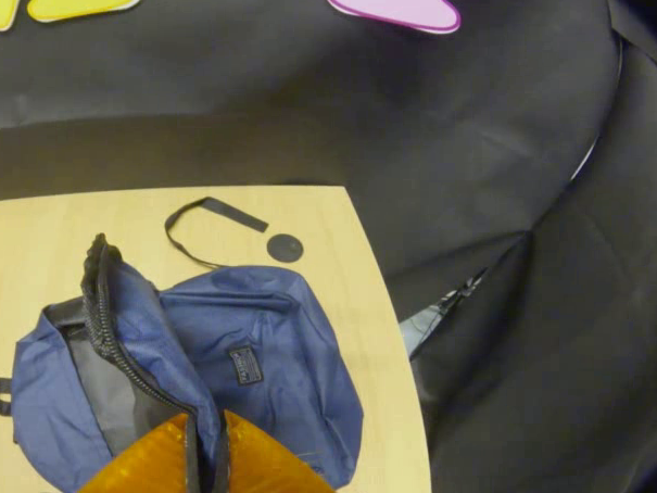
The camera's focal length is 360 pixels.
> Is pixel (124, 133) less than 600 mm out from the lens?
yes
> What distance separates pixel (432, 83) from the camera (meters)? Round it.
~0.45 m
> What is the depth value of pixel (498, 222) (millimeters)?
~708 mm
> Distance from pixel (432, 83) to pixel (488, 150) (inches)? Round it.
~7 in
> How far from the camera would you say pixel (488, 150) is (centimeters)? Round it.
~56 cm
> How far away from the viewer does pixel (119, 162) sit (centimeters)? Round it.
~45 cm
